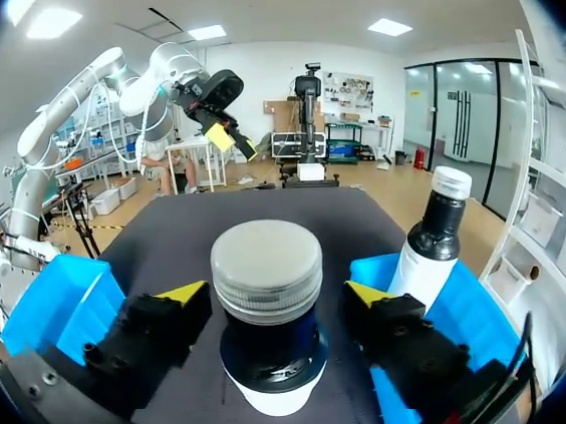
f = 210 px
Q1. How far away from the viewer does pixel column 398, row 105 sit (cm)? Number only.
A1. 386.8

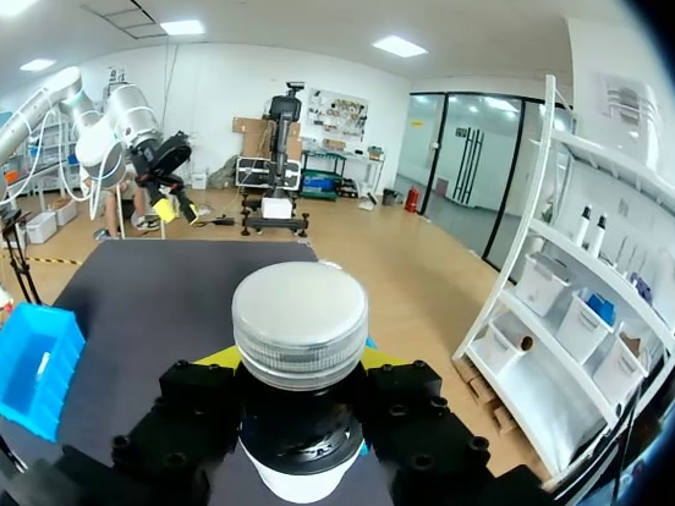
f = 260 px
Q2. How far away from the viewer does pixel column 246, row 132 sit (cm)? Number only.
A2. 359.0

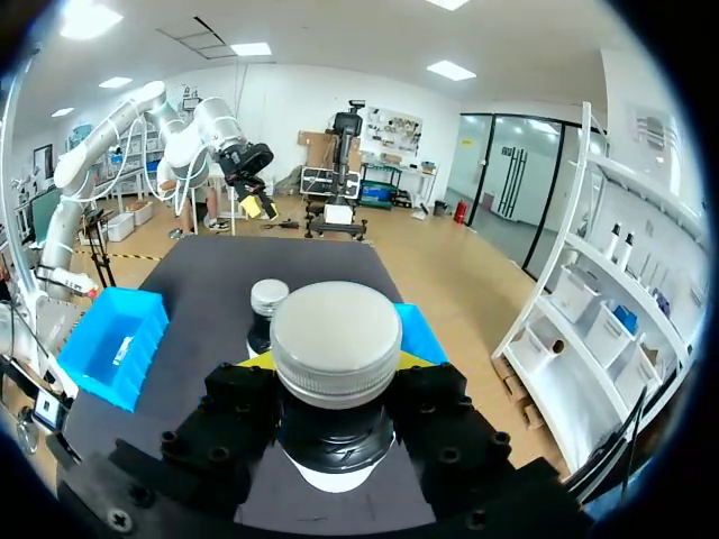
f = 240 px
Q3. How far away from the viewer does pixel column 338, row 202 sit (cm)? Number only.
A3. 269.6

